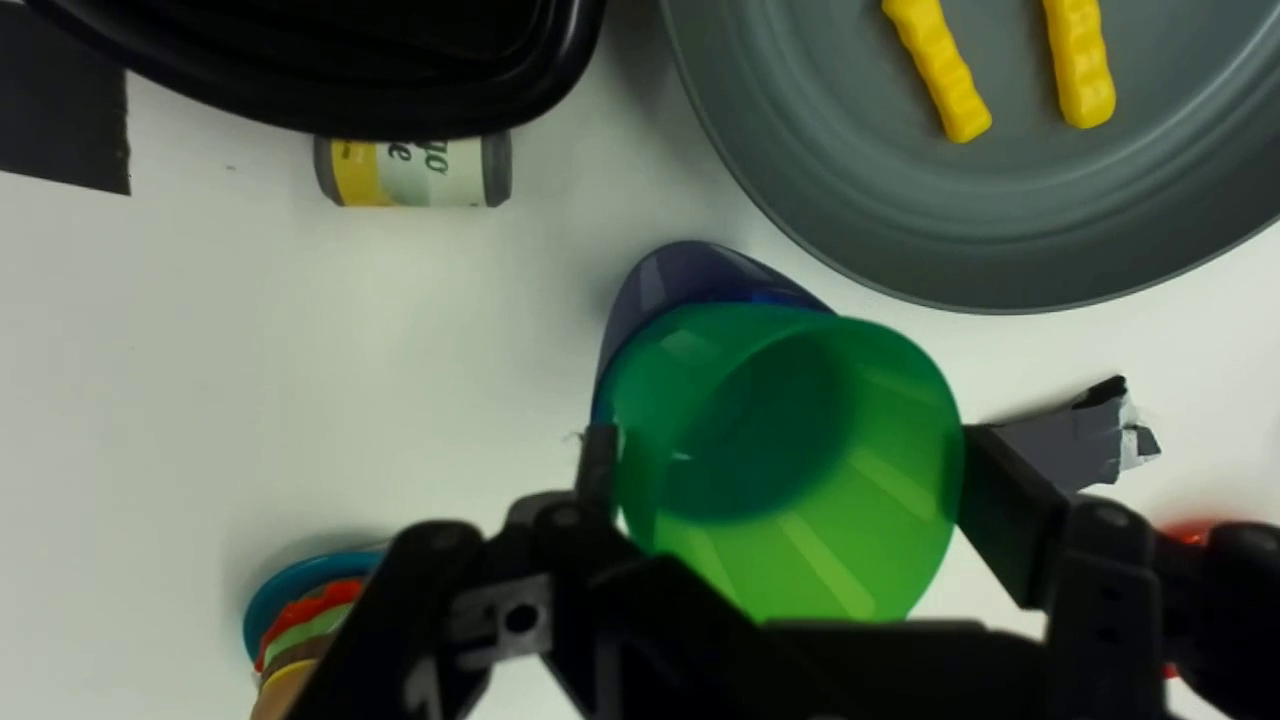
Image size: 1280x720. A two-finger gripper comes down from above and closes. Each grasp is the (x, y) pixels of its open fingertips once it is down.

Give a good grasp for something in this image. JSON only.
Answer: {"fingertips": [[1096, 510], [1105, 347]]}

